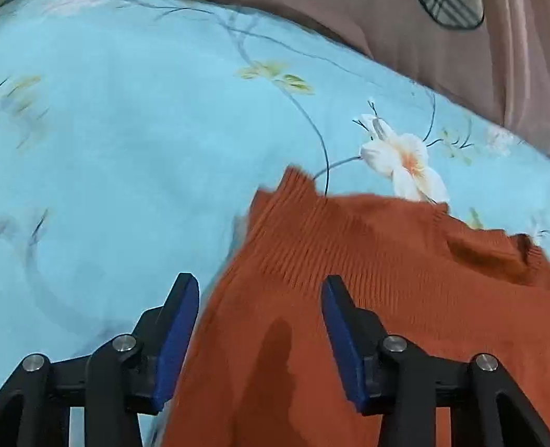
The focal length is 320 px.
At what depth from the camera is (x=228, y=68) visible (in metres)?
0.26

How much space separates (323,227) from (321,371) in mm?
81

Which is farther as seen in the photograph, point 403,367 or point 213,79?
point 213,79

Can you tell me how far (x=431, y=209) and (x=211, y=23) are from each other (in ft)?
0.90

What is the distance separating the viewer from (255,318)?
15.0 centimetres

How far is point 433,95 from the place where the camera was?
356mm

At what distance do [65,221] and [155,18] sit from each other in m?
0.23

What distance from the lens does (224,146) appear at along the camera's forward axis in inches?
8.52

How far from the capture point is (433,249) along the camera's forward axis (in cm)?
23.1

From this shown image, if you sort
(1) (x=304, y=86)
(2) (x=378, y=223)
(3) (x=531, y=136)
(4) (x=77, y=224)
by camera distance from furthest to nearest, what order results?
(3) (x=531, y=136) → (1) (x=304, y=86) → (2) (x=378, y=223) → (4) (x=77, y=224)

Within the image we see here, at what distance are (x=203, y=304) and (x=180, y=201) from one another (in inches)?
2.56

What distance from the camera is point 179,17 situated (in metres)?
0.27

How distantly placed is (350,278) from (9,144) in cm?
23.6

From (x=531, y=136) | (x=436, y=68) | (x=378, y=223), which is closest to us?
(x=378, y=223)

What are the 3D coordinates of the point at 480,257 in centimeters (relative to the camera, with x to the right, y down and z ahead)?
(18.7, 3.4, 24.9)

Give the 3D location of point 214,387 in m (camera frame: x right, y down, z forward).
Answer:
(-0.026, 0.074, 0.129)

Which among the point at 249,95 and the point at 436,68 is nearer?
the point at 249,95

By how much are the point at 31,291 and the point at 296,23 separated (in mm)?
357

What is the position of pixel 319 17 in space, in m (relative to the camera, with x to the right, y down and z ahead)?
(0.053, -0.233, 0.312)

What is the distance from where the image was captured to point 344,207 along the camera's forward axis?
0.648 feet

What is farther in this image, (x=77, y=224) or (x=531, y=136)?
(x=531, y=136)

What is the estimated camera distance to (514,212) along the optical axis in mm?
309

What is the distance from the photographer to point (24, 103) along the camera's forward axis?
17.3cm
